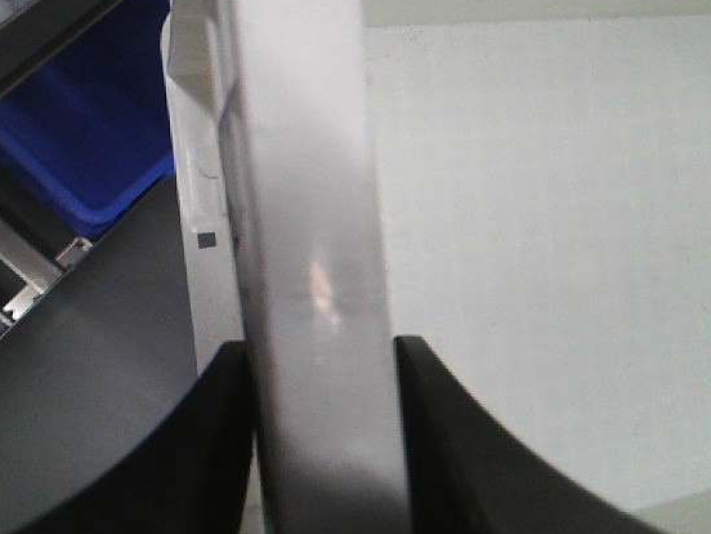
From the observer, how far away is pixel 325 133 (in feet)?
0.274

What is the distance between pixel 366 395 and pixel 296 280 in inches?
0.69

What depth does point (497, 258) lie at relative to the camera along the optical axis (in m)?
0.323

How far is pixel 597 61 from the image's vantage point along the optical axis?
13.14 inches

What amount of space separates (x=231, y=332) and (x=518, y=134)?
0.615ft

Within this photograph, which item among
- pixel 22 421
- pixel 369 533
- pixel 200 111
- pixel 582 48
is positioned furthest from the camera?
pixel 22 421

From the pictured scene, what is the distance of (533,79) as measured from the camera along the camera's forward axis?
325 mm

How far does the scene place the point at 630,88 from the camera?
34.0cm

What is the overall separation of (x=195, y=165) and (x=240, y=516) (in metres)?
0.157

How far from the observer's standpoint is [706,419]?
35.8 cm

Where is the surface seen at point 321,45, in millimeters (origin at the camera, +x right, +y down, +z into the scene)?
(-5, -29, 83)

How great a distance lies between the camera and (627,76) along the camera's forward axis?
1.115ft

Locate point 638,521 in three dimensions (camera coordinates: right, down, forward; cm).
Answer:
(2.9, 2.6, 6.9)

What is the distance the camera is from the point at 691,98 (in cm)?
35.2

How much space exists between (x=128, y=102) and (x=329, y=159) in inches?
39.73

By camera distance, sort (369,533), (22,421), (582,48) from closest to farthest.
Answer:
(369,533) < (582,48) < (22,421)

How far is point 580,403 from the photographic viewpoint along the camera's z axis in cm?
33.5

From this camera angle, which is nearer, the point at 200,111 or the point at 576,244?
the point at 200,111

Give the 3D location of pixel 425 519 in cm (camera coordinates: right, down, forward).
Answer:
(0.7, 2.6, 6.9)

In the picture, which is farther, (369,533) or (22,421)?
(22,421)

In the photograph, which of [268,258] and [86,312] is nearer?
[268,258]

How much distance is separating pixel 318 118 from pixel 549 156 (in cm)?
26.9

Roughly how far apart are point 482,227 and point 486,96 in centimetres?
6.7
